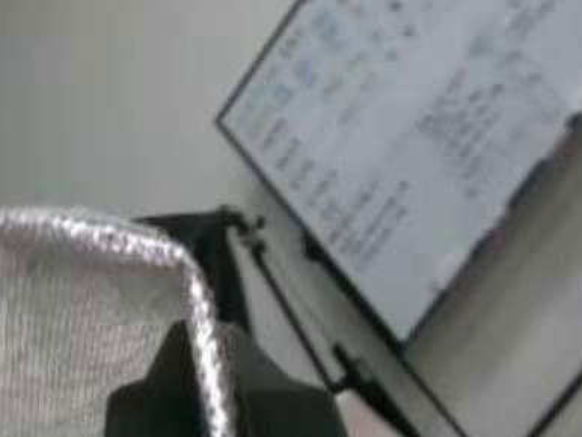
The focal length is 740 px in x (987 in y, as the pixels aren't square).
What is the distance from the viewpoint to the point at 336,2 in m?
2.696

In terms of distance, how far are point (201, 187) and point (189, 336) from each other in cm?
267.2

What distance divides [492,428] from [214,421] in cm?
297.0

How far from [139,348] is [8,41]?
113.54 inches

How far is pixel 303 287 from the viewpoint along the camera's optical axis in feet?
9.069

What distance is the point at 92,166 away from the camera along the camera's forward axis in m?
2.771

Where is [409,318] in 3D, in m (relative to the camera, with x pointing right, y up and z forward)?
(0.391, -0.263, 2.622)

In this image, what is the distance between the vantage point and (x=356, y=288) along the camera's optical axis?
262.7cm

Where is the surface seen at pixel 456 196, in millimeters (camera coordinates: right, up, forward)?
(538, 45, 2652)

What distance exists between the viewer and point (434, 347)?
9.617 feet

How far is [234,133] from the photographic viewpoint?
8.712 ft

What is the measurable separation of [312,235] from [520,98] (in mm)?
755

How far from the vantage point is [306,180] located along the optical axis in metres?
2.650

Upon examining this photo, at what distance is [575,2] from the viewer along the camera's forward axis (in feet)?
8.890

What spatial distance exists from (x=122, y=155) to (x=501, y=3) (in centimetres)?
136.2

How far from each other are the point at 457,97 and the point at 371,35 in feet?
1.072

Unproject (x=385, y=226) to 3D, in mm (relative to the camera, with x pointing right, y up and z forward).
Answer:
(308, -29, 2639)

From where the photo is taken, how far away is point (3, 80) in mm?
2775
